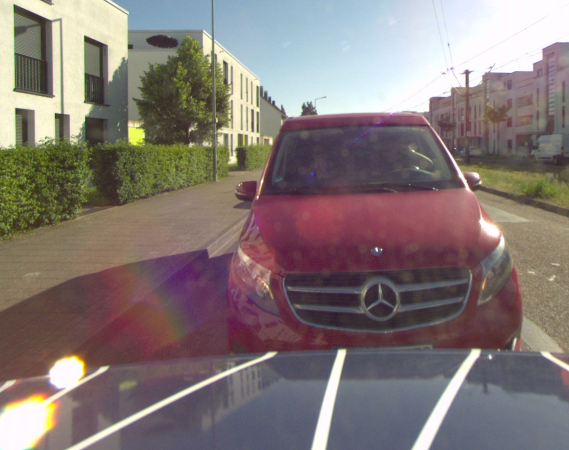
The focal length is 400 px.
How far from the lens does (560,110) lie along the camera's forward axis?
127 feet

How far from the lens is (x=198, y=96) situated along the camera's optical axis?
1702 cm

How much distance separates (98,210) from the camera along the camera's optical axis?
35.0ft

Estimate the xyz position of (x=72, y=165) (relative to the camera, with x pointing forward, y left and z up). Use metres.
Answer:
(8.18, 3.95, 1.21)

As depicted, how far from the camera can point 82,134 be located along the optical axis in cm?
1455

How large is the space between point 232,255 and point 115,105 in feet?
51.8

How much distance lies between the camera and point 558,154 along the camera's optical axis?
27.8m

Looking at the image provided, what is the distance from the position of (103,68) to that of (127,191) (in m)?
7.71

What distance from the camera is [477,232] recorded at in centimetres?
270

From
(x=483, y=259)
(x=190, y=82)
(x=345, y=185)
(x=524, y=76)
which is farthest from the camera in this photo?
(x=524, y=76)

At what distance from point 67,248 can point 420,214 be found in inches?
236

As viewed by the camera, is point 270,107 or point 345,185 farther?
point 270,107

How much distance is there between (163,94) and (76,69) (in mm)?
3499

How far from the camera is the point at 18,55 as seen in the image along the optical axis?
11776mm

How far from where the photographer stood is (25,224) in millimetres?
7550

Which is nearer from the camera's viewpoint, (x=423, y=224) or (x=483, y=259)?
(x=483, y=259)

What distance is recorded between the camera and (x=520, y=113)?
51.6 m

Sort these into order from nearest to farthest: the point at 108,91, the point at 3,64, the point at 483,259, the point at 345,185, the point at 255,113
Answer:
the point at 483,259 < the point at 345,185 < the point at 3,64 < the point at 108,91 < the point at 255,113

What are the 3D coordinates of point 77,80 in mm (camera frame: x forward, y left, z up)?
(13945, 6874, 4956)

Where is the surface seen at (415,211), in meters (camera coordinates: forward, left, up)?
(2.80, -0.97, 0.10)

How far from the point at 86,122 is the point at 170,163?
14.7ft

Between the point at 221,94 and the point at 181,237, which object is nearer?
the point at 181,237

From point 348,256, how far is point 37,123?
13048 mm
